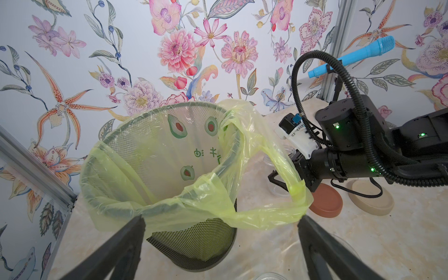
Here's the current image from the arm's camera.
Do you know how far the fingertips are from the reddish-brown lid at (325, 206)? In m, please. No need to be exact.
0.39m
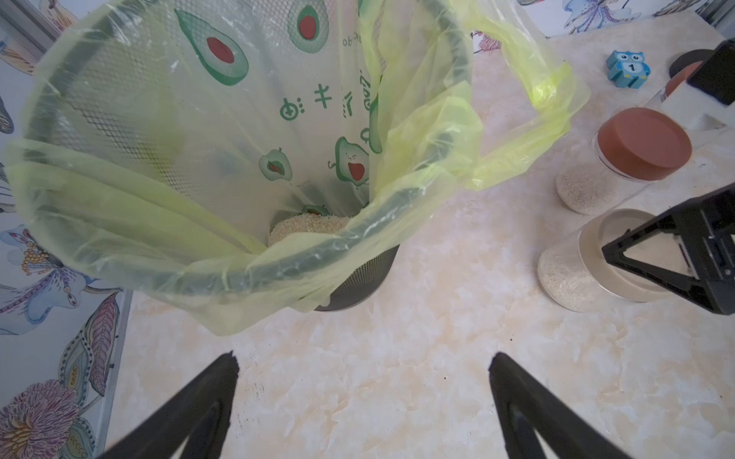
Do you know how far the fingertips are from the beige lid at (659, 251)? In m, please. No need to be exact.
0.22m
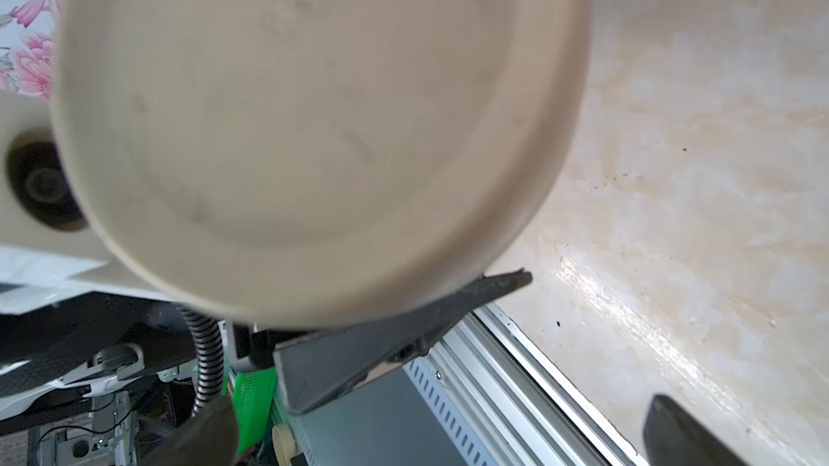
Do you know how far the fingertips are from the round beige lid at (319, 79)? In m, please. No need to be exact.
0.08m
